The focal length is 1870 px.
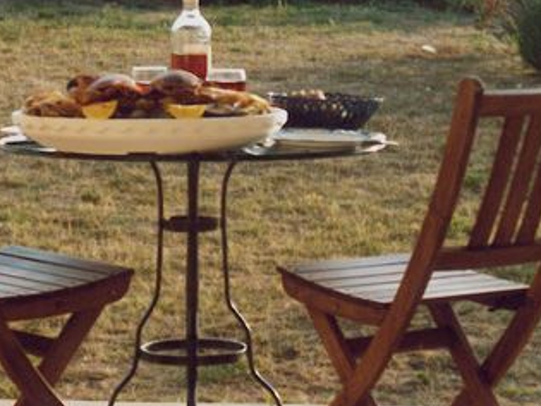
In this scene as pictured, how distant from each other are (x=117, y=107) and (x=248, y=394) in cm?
183

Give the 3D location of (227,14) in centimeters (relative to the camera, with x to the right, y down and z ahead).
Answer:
(-34, -151, 1502)

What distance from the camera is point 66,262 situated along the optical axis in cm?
413

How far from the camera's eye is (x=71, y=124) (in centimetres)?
382

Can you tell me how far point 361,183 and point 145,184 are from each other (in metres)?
1.00

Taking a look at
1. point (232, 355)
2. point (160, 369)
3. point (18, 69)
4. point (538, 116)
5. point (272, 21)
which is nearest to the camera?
point (538, 116)

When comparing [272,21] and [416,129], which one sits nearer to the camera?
[416,129]

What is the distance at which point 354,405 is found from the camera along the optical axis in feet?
12.5

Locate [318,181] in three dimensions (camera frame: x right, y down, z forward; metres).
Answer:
(0.22, -0.10, 8.72)

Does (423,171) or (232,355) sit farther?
(423,171)

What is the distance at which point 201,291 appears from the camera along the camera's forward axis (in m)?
6.78

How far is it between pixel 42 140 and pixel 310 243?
365 cm

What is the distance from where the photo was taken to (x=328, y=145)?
4.07 metres

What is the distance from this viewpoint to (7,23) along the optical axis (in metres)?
14.2

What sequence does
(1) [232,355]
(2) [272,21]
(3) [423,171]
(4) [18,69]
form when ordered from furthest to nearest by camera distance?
(2) [272,21] → (4) [18,69] → (3) [423,171] → (1) [232,355]

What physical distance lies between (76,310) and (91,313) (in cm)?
9

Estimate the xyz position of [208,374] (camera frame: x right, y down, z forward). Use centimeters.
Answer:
(-19, 52, 576)

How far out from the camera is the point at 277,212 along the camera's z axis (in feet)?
26.4

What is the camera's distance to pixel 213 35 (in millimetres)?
13632

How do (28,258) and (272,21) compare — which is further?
(272,21)

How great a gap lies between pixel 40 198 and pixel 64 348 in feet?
14.0

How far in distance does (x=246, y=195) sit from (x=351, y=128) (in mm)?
3975

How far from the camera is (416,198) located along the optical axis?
8.37m
